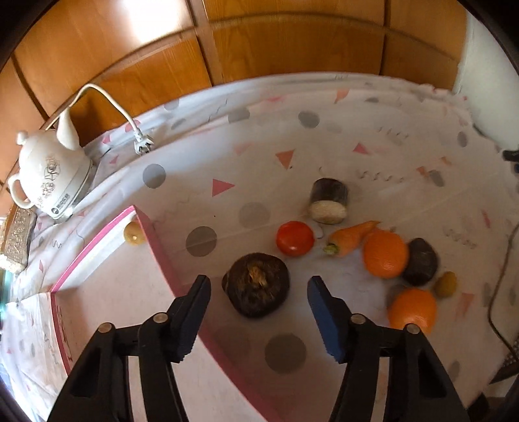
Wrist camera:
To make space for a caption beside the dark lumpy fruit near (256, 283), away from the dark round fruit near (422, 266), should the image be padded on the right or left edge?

left

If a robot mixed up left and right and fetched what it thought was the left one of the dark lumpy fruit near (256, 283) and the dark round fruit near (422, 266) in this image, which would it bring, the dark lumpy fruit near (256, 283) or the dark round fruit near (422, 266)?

the dark round fruit

